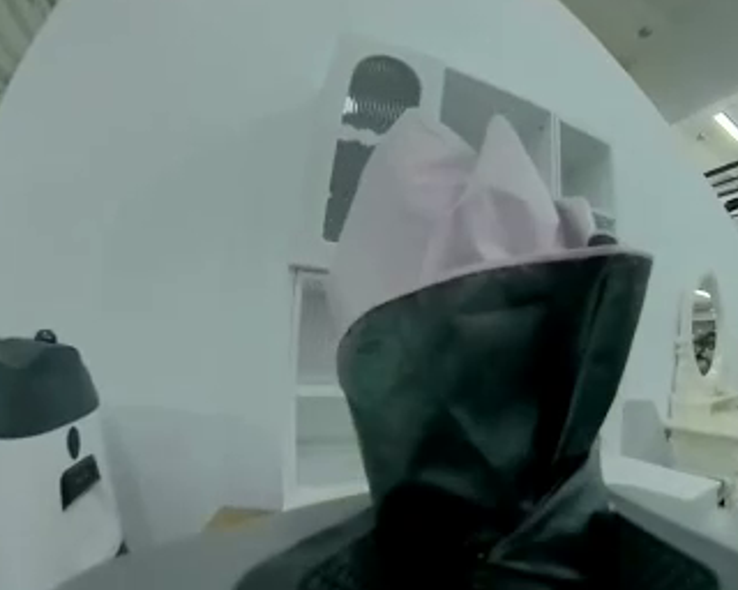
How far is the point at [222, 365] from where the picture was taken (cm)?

73 centimetres.

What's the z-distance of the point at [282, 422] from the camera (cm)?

73 centimetres.

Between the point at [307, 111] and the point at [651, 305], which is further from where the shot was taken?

The point at [651, 305].

